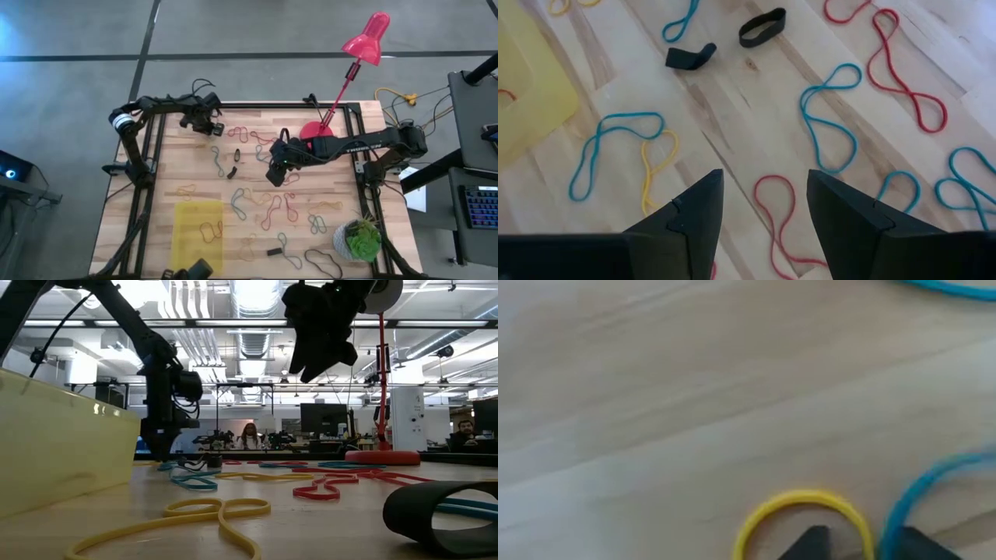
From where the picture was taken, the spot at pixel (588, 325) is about 10 cm away.
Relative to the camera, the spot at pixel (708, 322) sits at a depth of 10 cm.
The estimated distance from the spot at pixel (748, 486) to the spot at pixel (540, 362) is 5 cm.
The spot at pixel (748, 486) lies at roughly 10 cm from the camera.
